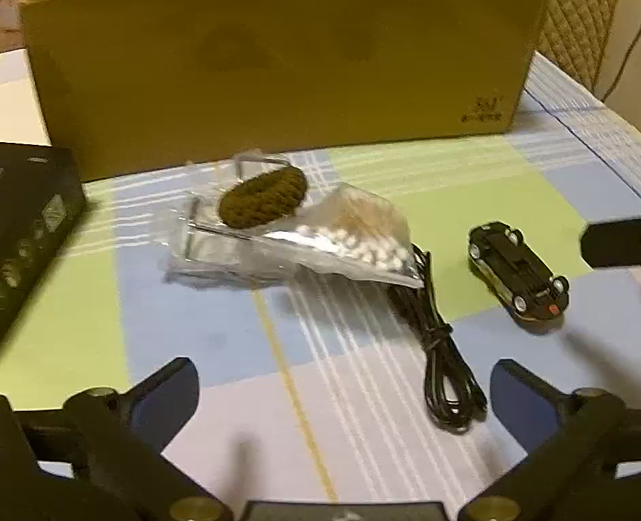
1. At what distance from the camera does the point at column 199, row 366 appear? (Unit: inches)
Maybe 8.9 inches.
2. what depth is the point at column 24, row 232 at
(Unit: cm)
The depth is 23.2 centimeters.
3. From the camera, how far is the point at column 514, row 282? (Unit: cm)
Somewhere near 24.6 centimeters.
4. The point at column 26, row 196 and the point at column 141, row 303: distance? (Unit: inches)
Somewhere around 3.3 inches.
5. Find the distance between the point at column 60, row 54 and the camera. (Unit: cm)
About 23.6 centimeters.
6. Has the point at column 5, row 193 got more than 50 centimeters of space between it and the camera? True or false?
False.
